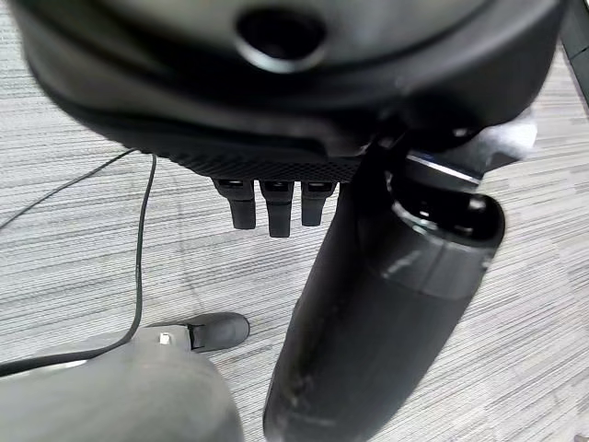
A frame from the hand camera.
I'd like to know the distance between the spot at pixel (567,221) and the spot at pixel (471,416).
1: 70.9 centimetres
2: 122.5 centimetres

1

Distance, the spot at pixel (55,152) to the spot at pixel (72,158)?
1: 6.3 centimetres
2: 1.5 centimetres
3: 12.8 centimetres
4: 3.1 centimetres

4

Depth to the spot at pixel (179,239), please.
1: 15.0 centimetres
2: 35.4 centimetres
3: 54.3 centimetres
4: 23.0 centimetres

3

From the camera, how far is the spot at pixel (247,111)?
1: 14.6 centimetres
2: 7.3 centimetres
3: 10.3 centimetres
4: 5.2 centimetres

4

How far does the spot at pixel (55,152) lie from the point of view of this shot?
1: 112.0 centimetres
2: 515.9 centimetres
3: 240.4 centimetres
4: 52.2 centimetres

4

